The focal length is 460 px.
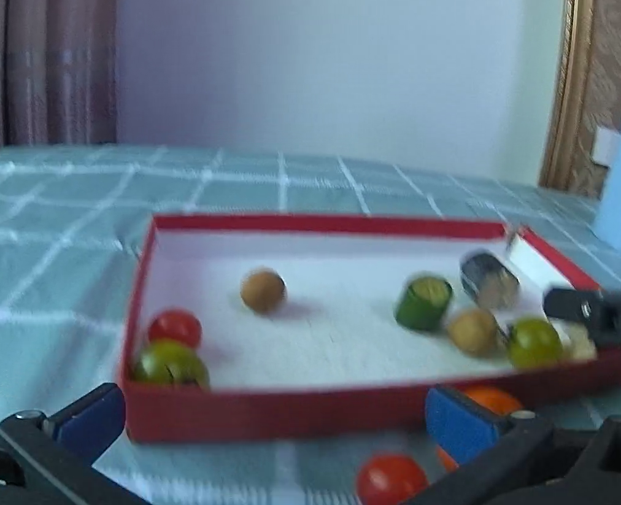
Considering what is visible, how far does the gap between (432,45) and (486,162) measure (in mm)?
341

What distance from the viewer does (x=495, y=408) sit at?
0.564 feet

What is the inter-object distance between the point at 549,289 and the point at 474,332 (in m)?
0.054

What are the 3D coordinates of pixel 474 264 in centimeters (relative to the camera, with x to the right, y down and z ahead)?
(12.0, 0.7, 32.0)

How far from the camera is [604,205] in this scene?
55.0cm

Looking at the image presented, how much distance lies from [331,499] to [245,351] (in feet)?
0.332

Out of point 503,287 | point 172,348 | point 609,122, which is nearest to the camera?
point 172,348

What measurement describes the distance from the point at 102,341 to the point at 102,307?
0.122 ft

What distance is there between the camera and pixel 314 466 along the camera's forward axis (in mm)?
179

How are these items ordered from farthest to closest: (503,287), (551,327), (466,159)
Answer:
(466,159)
(503,287)
(551,327)

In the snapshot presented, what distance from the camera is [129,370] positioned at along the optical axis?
17.6 centimetres

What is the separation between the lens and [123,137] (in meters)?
1.330

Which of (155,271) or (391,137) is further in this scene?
(391,137)

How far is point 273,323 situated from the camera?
270 millimetres

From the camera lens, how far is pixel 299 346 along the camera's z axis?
0.252 metres

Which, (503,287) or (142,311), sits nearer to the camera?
(142,311)

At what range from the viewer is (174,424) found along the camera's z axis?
16.8 cm

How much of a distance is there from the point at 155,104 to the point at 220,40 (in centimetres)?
28.2

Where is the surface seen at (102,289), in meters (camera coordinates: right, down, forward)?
(-0.137, 0.023, 0.281)

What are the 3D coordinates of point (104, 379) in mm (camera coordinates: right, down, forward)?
(-102, 63, 206)

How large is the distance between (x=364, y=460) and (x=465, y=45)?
3.732ft

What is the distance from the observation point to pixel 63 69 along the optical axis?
3.517 ft
